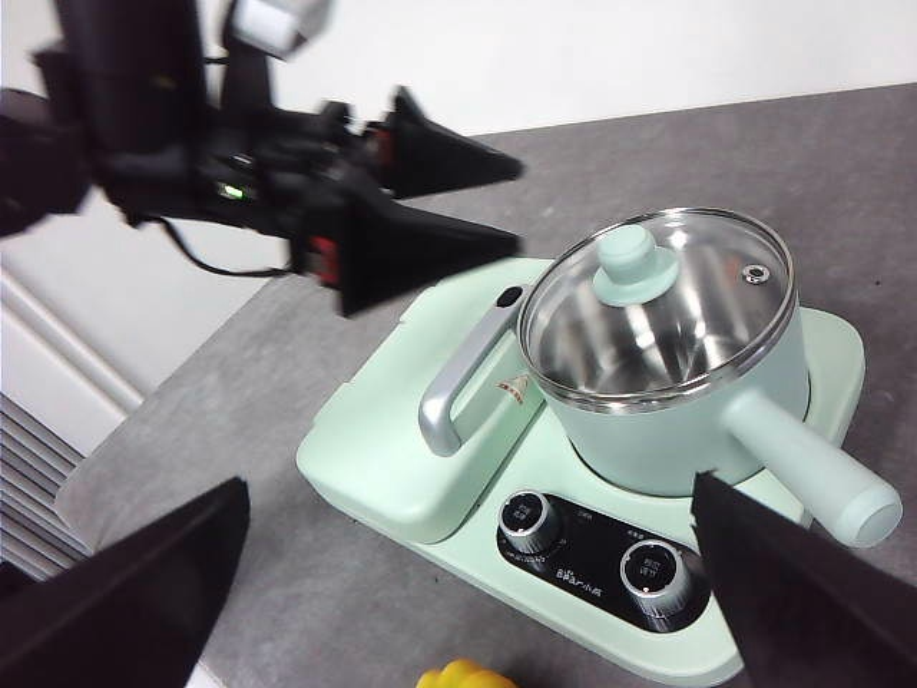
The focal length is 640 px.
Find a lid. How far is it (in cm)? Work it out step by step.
Position in the image: (669, 301)
Edges: (523, 354), (791, 265)
Size in pixels = √((791 − 523)² + (354 − 265)²) = 282 px
True size ≈ 15.6 cm
Distance from the camera = focal length × true size ÷ size in pixels = 640 × 15.6 ÷ 282 = 35.4 cm
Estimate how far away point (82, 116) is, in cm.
28.5
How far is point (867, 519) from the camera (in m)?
0.262
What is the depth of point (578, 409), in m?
0.355
